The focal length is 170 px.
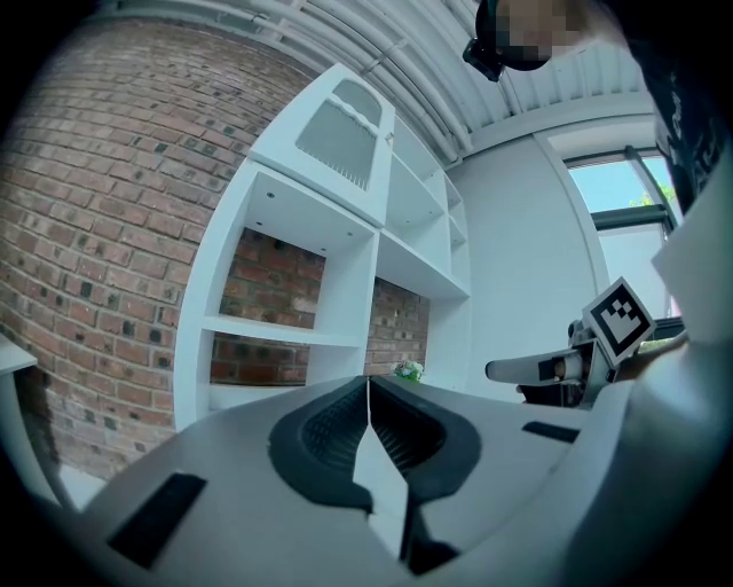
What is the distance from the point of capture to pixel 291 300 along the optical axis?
53.3 cm

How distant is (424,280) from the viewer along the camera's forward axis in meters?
0.677

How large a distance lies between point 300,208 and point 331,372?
35.0cm

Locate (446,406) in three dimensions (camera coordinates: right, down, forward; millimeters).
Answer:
(35, 50, 64)

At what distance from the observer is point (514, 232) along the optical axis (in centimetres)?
85.4

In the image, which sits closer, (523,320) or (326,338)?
(326,338)

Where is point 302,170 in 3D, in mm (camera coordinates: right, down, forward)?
(-107, -208, 248)

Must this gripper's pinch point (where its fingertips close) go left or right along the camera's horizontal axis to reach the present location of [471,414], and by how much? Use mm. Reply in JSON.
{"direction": "right", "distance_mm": 35}

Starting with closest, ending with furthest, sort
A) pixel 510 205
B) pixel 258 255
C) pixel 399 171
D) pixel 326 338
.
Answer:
pixel 326 338
pixel 258 255
pixel 399 171
pixel 510 205

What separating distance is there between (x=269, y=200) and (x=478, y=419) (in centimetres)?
39.1

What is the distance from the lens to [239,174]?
7.64 inches

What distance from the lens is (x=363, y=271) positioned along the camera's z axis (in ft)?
1.201

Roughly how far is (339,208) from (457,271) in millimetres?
783

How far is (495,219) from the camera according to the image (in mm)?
965

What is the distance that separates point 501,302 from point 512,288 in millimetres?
97

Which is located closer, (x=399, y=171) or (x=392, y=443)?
(x=392, y=443)

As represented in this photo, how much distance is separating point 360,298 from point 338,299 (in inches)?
3.07

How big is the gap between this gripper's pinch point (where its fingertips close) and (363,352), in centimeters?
21.8

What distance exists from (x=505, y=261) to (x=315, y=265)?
3.288ft

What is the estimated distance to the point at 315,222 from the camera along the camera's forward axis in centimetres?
34.9

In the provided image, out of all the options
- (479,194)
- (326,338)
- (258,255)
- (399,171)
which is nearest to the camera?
(326,338)

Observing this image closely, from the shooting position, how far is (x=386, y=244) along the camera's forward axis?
1.442 feet

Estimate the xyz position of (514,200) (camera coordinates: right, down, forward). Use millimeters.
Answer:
(1014, -635, 879)

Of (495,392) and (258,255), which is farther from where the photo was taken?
(495,392)

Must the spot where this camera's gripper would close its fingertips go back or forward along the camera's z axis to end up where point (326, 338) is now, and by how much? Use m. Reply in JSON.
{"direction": "forward", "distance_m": 0.166}

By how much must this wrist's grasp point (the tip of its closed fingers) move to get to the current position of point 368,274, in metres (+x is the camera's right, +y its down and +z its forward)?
(-0.004, -0.091, 0.245)

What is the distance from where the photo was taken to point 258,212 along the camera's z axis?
1.044ft
